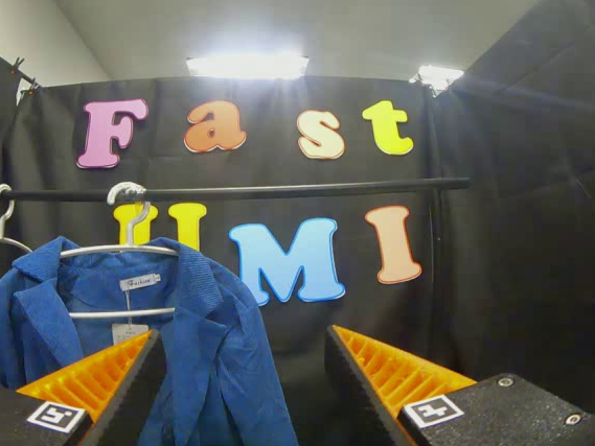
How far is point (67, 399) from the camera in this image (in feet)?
0.25

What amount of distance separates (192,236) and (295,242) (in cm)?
32.1

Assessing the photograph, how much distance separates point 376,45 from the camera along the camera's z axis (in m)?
2.58

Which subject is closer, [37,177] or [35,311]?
[35,311]

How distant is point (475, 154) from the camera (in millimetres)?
999

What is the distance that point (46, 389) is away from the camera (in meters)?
0.08

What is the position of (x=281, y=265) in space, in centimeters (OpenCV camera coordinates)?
(-4.4, 14.7, 100.4)

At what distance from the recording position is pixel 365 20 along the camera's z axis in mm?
2239

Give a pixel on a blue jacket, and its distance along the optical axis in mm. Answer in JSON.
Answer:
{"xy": [202, 372], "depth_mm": 391}

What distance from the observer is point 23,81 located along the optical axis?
1065 mm

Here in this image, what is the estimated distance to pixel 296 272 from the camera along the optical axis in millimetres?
1002

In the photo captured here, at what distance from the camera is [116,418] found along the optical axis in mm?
79

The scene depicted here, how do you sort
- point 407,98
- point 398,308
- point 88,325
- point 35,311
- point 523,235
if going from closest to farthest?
point 35,311 < point 88,325 < point 523,235 < point 398,308 < point 407,98

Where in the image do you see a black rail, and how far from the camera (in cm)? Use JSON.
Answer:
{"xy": [241, 191], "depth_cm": 40.0}

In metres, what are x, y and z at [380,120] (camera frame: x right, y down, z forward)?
(0.333, -0.437, 1.222)

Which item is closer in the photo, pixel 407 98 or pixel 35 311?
pixel 35 311

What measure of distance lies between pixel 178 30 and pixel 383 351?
3015mm

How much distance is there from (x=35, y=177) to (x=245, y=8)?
84.00 inches

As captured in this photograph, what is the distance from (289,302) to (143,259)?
62.7 cm
